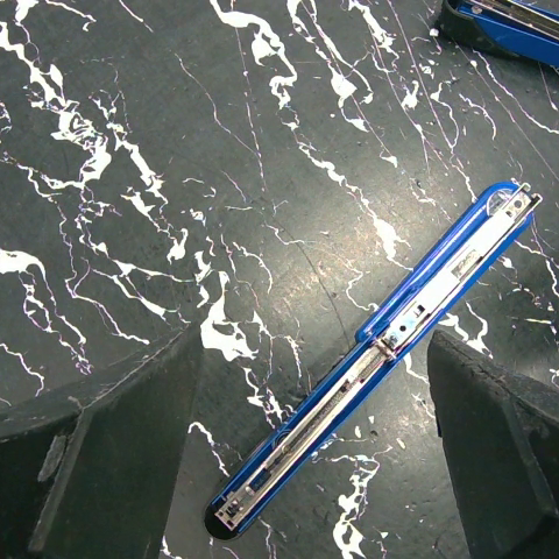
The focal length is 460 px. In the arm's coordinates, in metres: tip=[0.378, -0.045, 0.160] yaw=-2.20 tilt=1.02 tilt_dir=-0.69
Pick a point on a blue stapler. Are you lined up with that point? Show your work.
Blue stapler: at (501, 214)
Where the gripper would land if it went straight down: (293, 344)
Offset right in the picture ≈ 0.128 m
Offset up in the picture ≈ 0.081 m
Picture right, in the arm's axes = (cos(yaw), sin(yaw)) = (cos(-2.20), sin(-2.20)) = (-0.589, -0.808)
Picture up, in the arm's axes = (-sin(yaw), cos(yaw)) = (0.808, -0.589)
Move = offset right × picture right + offset up × picture up = 0.128 × (-0.589, -0.808) + 0.081 × (0.808, -0.589) = (-0.010, -0.151) m
Goal = tip + move = (0.378, -0.045) + (-0.010, -0.151) = (0.368, -0.196) m
Length of the move = √((-0.010)² + (-0.151)²) = 0.151 m
Lined up (within 0.02 m)? 0.151 ≥ 0.02, so no
